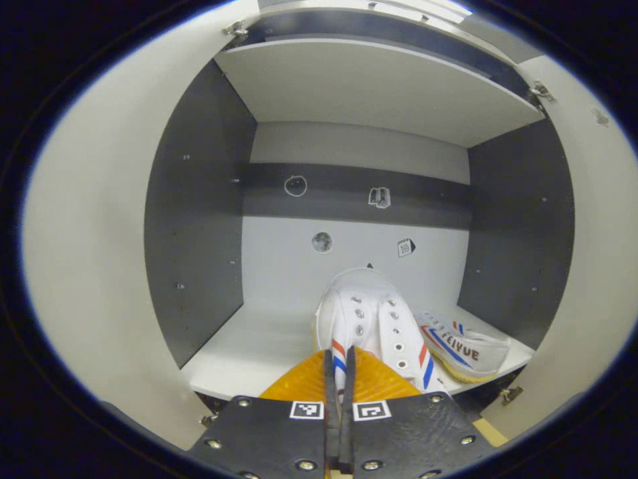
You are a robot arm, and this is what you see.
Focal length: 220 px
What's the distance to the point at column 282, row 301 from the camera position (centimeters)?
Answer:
The camera is 35.0 cm from the point at column 282, row 301.
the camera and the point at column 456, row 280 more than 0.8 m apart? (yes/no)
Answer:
no
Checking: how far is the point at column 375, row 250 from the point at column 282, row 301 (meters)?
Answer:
approx 0.187 m
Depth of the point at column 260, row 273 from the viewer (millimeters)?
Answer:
Approximately 348 mm.
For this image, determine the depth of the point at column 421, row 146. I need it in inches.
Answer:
About 12.7 in from the camera.
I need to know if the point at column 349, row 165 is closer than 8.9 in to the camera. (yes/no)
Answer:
no
